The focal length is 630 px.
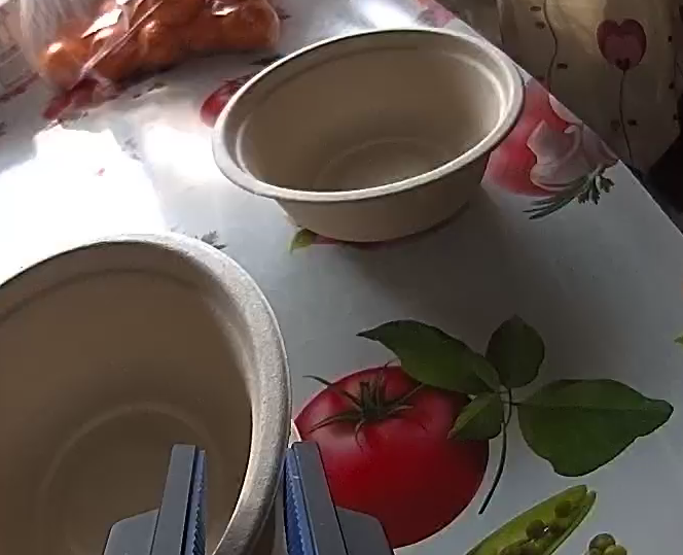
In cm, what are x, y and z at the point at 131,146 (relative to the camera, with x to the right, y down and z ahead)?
(-13.0, -8.3, 37.6)

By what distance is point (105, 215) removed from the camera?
0.331 metres

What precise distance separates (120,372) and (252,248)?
0.111 meters

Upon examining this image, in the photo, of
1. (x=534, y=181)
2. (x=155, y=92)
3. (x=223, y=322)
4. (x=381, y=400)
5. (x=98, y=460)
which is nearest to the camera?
(x=223, y=322)

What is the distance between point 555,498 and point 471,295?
0.088 metres

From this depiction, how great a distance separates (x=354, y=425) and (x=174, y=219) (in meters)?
0.157

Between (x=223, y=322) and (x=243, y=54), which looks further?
(x=243, y=54)

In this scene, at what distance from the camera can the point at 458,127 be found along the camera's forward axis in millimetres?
286

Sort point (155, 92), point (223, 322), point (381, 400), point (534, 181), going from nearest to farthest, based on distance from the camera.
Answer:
point (223, 322)
point (381, 400)
point (534, 181)
point (155, 92)

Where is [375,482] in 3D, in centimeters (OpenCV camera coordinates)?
(1.2, 6.6, 19.7)

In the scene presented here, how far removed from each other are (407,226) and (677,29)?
42.3 cm

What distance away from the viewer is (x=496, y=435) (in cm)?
19.9

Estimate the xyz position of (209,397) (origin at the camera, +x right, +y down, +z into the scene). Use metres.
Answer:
(-0.038, 0.035, 0.177)

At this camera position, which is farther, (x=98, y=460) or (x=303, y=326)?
(x=303, y=326)

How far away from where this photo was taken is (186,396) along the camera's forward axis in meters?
0.181

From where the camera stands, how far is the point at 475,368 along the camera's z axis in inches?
8.58

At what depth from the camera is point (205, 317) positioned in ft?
0.551

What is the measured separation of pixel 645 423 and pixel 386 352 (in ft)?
0.319

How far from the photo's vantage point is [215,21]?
0.418 m

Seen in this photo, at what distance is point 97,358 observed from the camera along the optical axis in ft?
0.607

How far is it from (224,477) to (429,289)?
0.114 metres

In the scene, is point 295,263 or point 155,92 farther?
point 155,92

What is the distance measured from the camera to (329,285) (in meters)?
0.259
